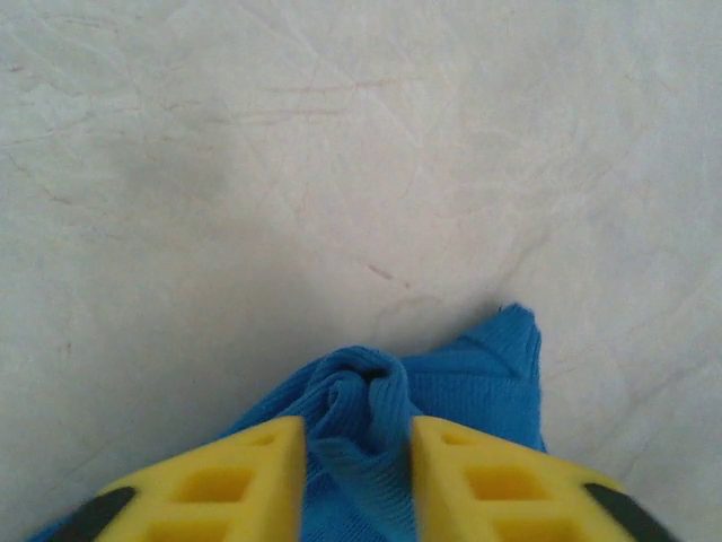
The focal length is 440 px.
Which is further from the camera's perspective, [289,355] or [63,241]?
[289,355]

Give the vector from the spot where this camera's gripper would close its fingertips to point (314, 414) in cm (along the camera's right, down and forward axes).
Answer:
(-1.0, -0.2, 1.0)

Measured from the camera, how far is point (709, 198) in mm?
198

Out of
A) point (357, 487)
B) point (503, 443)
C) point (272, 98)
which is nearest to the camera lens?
point (503, 443)

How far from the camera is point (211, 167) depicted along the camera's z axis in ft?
0.393

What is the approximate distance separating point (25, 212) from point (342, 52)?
3.63 inches

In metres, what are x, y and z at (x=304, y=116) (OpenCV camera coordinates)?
(-0.014, -0.044, 0.125)

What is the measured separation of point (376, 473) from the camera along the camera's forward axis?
9.2 cm

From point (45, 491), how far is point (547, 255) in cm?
18.2

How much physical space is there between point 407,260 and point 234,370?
2.60 inches

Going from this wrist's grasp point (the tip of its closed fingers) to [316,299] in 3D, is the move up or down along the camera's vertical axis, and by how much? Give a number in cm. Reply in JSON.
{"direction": "up", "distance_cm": 2.7}

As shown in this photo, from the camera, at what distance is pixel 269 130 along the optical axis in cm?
12.3

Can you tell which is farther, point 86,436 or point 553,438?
point 553,438

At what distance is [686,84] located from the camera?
0.176 metres

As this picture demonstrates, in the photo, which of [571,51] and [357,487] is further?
[571,51]

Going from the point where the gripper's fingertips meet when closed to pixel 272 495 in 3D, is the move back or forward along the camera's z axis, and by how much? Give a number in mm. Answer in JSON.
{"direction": "back", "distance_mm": 31}

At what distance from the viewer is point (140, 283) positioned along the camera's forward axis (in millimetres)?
120

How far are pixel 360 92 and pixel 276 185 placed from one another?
3.7 centimetres

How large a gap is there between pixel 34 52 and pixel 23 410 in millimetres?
90

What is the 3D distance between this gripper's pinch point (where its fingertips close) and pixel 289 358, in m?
0.054

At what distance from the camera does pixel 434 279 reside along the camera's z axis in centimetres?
15.4

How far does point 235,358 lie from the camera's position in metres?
0.135

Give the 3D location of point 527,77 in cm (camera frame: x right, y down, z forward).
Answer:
(5.9, -6.6, 14.9)

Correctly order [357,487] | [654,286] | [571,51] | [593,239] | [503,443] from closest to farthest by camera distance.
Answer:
[503,443] → [357,487] → [571,51] → [593,239] → [654,286]

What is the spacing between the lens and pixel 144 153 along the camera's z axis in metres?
0.113

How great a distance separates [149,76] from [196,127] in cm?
1.6

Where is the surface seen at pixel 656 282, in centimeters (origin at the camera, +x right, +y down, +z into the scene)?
(13.6, 0.5, 19.8)
